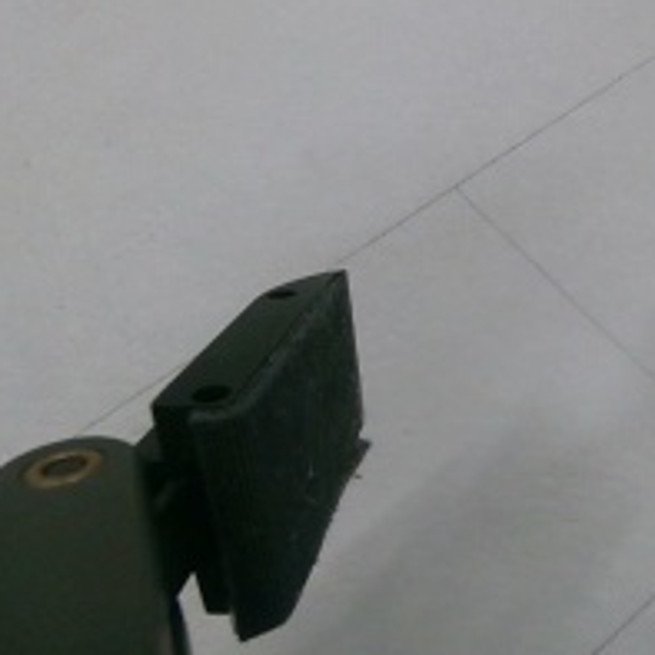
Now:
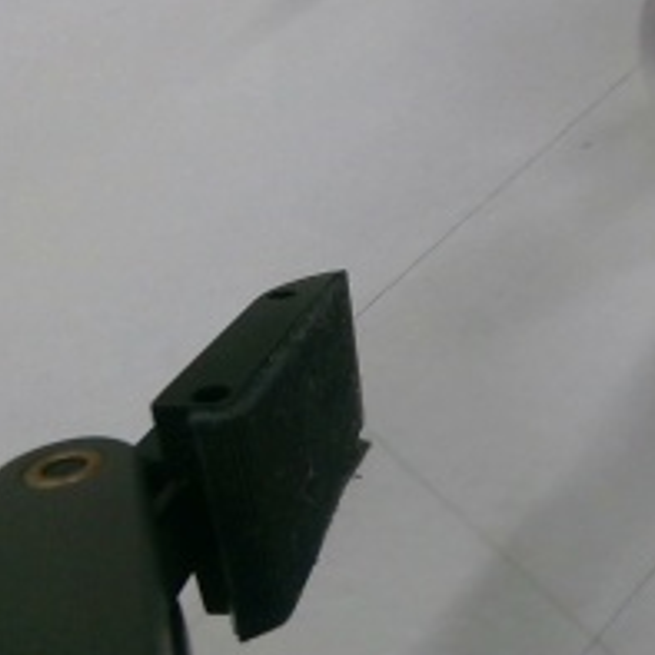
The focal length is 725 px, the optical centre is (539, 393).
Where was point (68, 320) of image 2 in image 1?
[192, 103]
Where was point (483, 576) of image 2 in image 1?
[651, 414]
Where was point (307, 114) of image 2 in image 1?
out of view
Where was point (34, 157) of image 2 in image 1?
out of view
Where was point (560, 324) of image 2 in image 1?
out of view
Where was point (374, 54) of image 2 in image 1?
out of view
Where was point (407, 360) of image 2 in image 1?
[571, 195]
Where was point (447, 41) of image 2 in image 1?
out of view
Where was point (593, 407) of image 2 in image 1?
out of view
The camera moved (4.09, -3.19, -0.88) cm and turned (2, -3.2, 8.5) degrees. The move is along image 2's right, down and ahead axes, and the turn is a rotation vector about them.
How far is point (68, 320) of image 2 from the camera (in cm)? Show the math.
In image 1: (192, 103)
Lens distortion: small
Without the rotation = (192, 103) rotated by (-2, 3.2, -8.5) degrees = (209, 188)
Disparity in x = 209 − 68 = 141 px
Pixels from centre = 209 − 539 = -330 px
Depth = (focal length × move right − pixels from centre × move ahead) ÷ disparity = (725 × 4.09 − (-330) × (-0.88)) ÷ 141 = (2965.25 − 290.4) ÷ 141 = 2674.85 ÷ 141 = 19.0 cm
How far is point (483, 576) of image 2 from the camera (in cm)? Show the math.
In image 1: (651, 414)
Lens distortion: small
Without the rotation = (651, 414) rotated by (-2, 3.2, -8.5) degrees = (697, 420)
Disparity in x = 697 − 483 = 214 px
Pixels from centre = 697 − 539 = 158 px
Depth = (focal length × move right − pixels from centre × move ahead) ÷ disparity = (725 × 4.09 − 158 × (-0.88)) ÷ 214 = (2965.25 − (-139.04)) ÷ 214 = 3104.29 ÷ 214 = 14.5 cm
